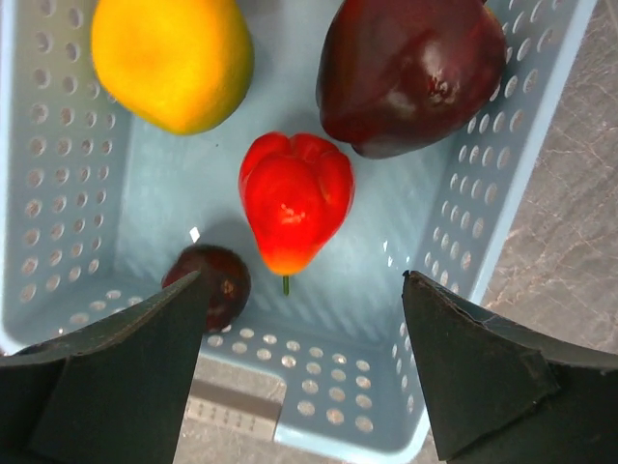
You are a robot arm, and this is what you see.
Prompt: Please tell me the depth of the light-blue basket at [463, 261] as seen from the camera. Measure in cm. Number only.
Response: 16.4

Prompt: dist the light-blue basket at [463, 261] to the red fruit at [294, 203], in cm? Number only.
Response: 7.9

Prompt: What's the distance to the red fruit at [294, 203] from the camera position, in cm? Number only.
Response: 17.1

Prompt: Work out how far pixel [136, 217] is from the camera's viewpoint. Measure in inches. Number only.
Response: 9.6

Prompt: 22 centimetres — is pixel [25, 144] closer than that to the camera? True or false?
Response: true

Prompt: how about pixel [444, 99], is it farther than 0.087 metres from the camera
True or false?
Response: true

